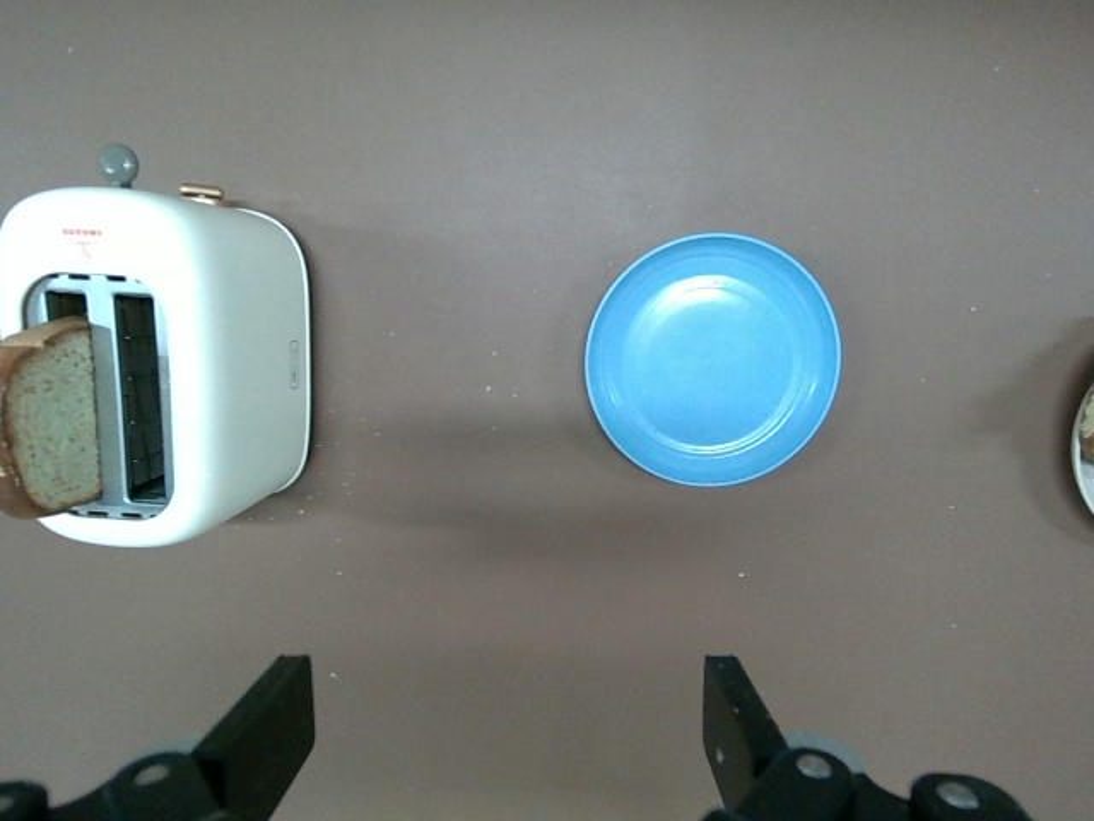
- Horizontal position check: is the toaster right or left of the plate at x=711, y=349 in the image?
= left
- The slice is where the plate at x=711, y=349 has to end up. Which way does it move, left or right?
= left
- If the gripper fingers can only open to 10cm, is the plate at x=711, y=349 narrow enough to fit between them? Write 1 for yes and 0 for no.
= 0
- In the image, does the toaster appear up or down from the slice?
= up
